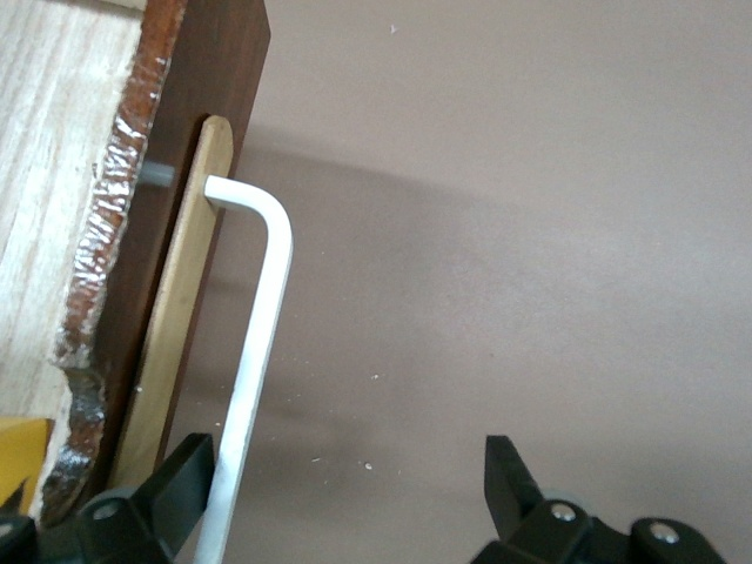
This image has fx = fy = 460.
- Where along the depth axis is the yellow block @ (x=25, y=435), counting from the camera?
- 6.2 inches
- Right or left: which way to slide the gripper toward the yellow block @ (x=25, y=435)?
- left
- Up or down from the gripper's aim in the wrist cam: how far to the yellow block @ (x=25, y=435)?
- up by 0.4 inches
